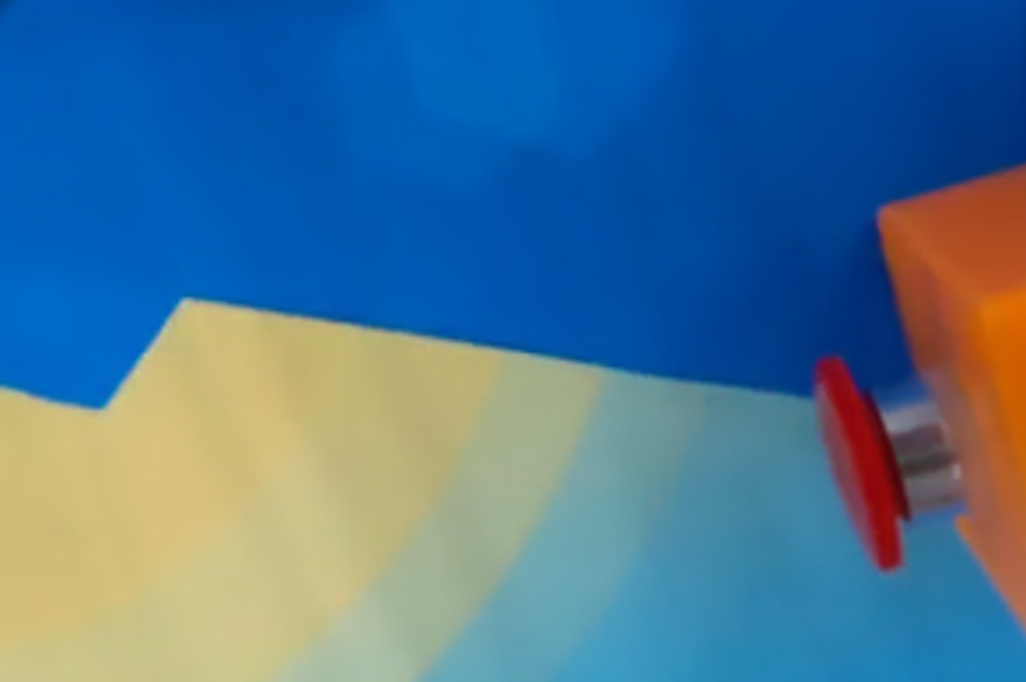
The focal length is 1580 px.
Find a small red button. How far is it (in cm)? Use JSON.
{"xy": [856, 435], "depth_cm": 29.0}
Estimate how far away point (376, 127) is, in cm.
32.2
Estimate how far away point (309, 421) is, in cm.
34.0
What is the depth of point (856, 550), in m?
0.34
